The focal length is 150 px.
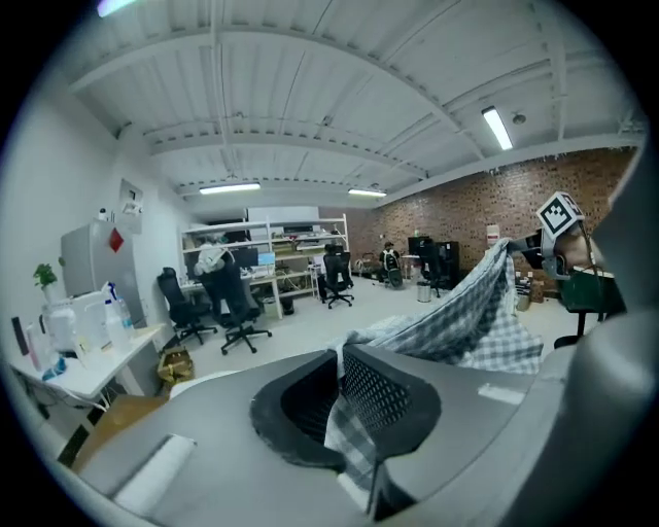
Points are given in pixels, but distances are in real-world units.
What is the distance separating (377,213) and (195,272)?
5.150 metres

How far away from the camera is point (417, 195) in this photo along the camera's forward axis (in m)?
3.626

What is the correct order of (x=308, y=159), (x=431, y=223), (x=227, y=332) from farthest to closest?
(x=431, y=223) > (x=308, y=159) > (x=227, y=332)

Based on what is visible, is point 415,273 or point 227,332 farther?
point 415,273

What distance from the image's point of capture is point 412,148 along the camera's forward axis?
2.326 meters

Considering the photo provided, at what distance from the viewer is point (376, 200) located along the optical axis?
4.961 metres

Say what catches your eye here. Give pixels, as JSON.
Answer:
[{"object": "checked cloth", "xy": [463, 310]}]

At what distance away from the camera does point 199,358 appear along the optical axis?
1.326 metres

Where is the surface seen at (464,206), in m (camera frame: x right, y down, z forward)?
(2.848, -1.312, 2.625)

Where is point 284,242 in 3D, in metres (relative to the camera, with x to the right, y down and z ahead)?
(-1.089, -0.560, 3.413)

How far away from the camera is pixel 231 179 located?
9.215 feet

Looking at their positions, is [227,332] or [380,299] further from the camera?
[380,299]

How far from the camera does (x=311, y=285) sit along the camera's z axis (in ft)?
12.115

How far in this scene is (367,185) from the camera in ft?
13.653

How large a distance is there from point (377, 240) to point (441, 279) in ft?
8.835

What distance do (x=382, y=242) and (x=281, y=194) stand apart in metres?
3.468

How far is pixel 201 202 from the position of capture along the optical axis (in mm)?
2929

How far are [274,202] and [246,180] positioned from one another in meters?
0.873
